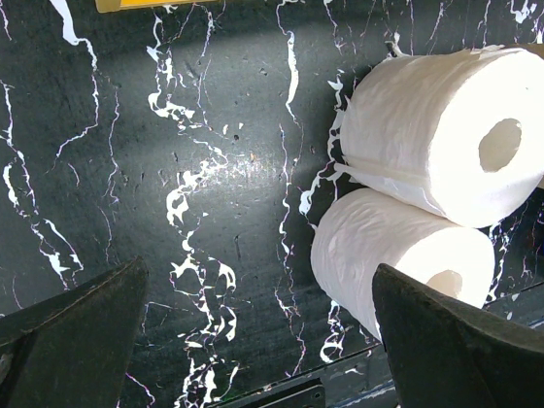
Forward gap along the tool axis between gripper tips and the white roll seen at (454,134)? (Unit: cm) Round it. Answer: 10 centimeters
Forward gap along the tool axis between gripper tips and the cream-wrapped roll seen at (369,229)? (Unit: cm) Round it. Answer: 10 centimeters
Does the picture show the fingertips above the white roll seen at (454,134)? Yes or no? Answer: No
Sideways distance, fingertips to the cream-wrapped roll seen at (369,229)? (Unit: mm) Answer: 80 millimeters to the right
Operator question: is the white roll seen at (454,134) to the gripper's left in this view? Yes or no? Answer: No
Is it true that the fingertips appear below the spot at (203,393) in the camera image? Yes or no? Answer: No
